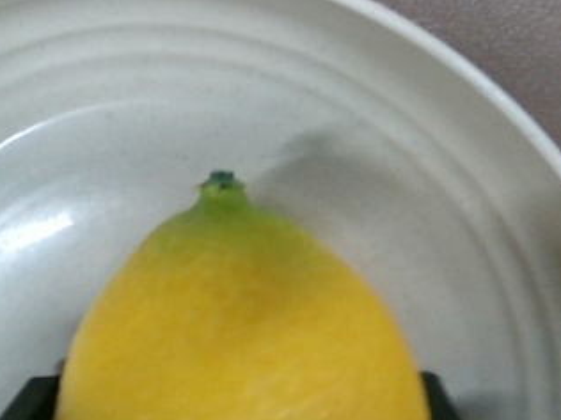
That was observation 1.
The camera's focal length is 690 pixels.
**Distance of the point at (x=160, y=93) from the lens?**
137 mm

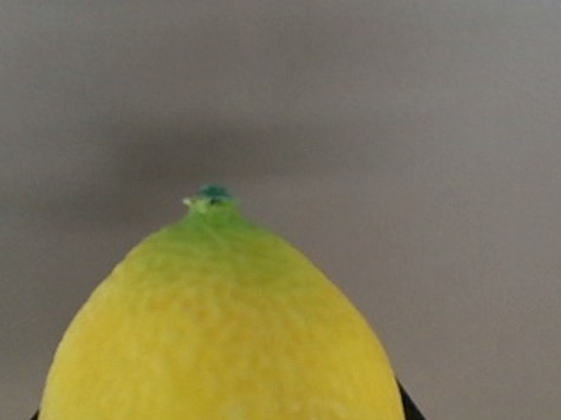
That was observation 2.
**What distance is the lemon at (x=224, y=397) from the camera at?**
97 mm

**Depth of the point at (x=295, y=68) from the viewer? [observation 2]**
360 mm

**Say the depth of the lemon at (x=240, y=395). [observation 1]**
107 mm

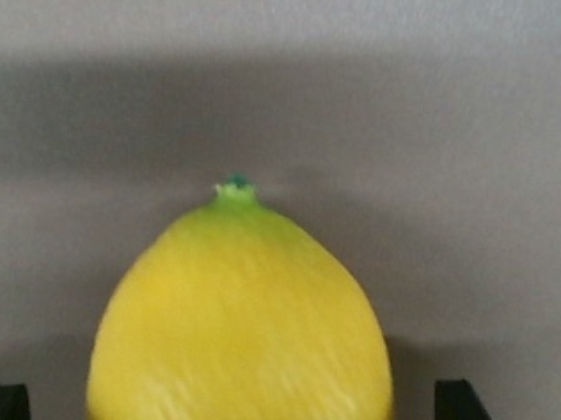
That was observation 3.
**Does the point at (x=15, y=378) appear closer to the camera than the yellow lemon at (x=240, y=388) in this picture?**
No

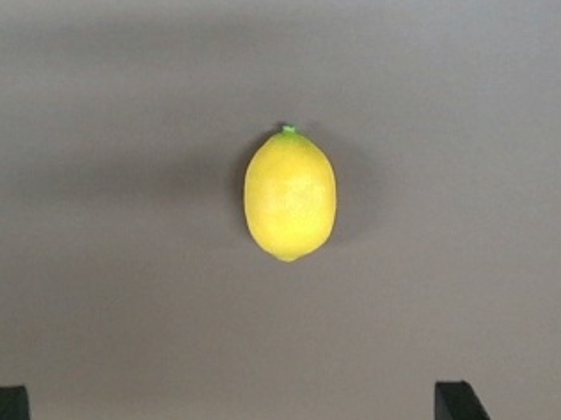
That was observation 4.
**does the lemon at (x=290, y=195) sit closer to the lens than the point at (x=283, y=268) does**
Yes

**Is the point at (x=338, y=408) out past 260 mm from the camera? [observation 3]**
No

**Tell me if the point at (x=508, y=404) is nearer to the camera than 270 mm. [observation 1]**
Yes

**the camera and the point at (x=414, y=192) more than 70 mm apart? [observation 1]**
Yes

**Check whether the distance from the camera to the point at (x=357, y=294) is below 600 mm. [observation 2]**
Yes

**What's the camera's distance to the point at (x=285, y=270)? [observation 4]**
520 mm

